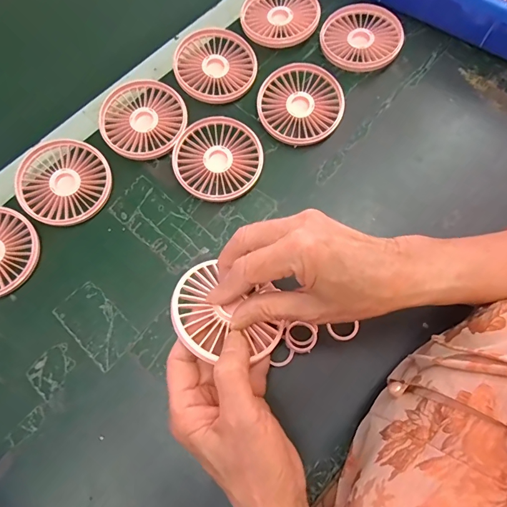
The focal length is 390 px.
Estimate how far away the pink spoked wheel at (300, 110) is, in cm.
40.8
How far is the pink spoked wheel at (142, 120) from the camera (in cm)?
40.5
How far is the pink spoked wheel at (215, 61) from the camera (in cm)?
42.4
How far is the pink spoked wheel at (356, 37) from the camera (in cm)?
43.3
